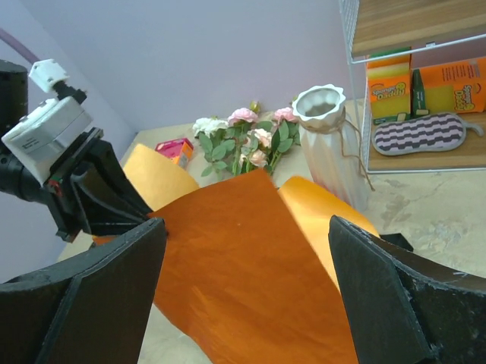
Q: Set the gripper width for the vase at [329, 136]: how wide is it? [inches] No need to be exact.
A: I'd put it at 3 inches.
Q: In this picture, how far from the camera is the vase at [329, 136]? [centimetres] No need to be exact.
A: 39 centimetres, roughly.
